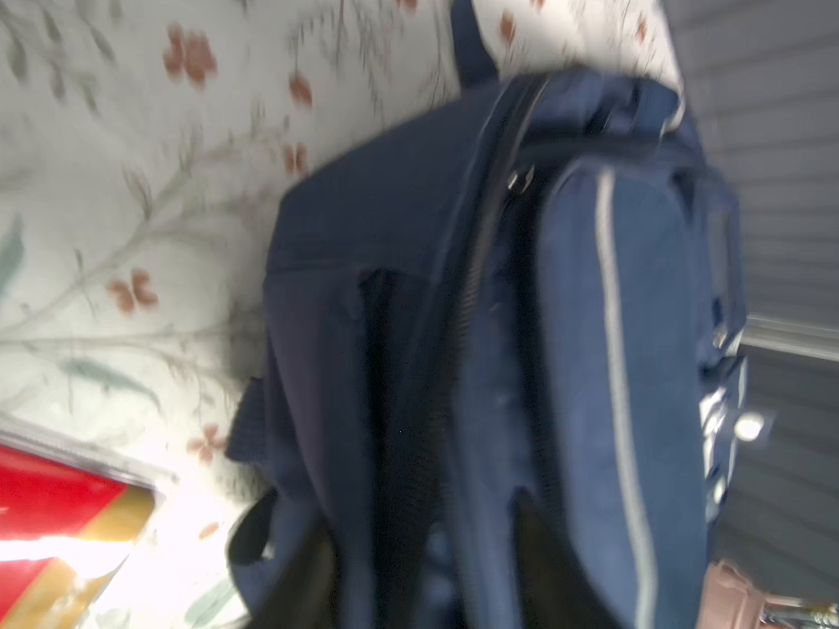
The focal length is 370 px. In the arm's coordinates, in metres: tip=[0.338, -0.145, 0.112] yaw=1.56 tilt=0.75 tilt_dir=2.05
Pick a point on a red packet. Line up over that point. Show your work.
Red packet: pixel (22, 517)
Spot straight below the gripper: (286, 394)
Gap right in the picture ≈ -0.083 m
Gap up in the picture ≈ -0.014 m
Picture right, in the arm's axes = (cos(yaw), sin(yaw)) = (cos(1.56), sin(1.56)) = (0.011, 1.000)
Picture up, in the arm's axes = (-sin(yaw), cos(yaw)) = (-1.000, 0.011)
Move = gap right × picture right + gap up × picture up = -0.083 × (0.011, 1.000) + (-0.014) × (-1.000, 0.011) = (0.013, -0.083) m
Goal = tip + move = (0.338, -0.145) + (0.013, -0.083) = (0.351, -0.228) m
Distance to move = √(0.013² + (-0.083)²) = 0.084 m
Lined up before moving (within 0.02 m)? 0.084 ≥ 0.02, so no
